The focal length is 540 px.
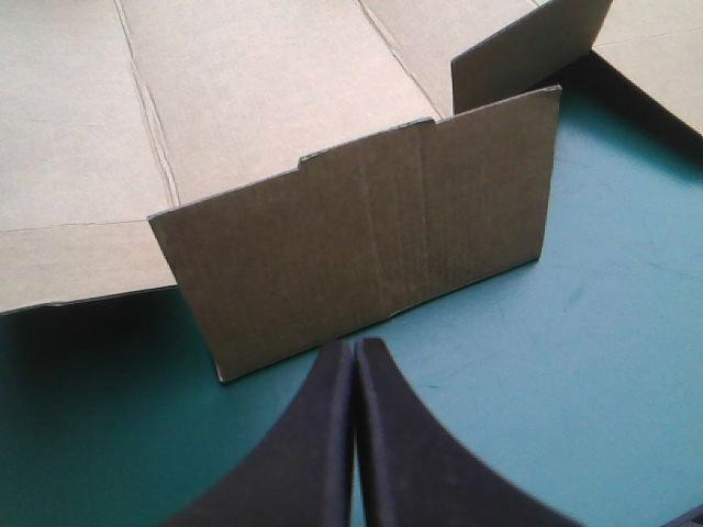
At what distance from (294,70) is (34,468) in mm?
266

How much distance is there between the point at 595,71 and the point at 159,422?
1.071ft

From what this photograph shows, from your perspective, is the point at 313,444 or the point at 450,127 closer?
the point at 313,444

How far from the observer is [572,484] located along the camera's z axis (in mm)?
221

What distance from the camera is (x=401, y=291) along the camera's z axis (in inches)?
10.07

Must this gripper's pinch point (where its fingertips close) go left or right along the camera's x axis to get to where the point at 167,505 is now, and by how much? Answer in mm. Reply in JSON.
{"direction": "left", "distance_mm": 74}

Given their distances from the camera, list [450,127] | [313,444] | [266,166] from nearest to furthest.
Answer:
[313,444], [450,127], [266,166]

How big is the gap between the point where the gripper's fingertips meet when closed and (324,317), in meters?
0.127

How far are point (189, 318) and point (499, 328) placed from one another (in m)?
0.149

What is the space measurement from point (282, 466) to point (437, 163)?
0.162m

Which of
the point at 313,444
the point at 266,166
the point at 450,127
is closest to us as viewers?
the point at 313,444

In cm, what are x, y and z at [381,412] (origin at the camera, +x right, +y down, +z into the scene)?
(0.5, 2.8, 8.6)

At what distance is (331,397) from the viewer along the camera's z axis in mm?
90

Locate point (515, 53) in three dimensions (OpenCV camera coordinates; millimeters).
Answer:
(94, -103, 305)

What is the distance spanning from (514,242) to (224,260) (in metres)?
0.140

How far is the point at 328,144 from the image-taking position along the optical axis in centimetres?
32.5

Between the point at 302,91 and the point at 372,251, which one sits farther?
the point at 302,91

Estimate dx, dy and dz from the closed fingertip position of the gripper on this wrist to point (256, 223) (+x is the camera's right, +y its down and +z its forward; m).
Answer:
(-0.035, -0.036, 0.080)

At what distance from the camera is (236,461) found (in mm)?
230

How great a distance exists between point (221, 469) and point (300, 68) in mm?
251

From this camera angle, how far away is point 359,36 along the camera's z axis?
0.381 metres

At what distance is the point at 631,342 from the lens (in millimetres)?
253

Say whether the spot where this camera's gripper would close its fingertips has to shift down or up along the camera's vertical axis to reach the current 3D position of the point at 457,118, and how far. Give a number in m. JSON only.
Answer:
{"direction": "up", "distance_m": 0.077}

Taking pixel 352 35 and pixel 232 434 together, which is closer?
pixel 232 434

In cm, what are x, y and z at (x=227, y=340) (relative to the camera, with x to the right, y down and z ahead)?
(-5.1, 4.4, 23.2)

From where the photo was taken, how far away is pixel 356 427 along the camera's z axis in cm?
10.1

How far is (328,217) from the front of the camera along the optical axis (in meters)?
0.211
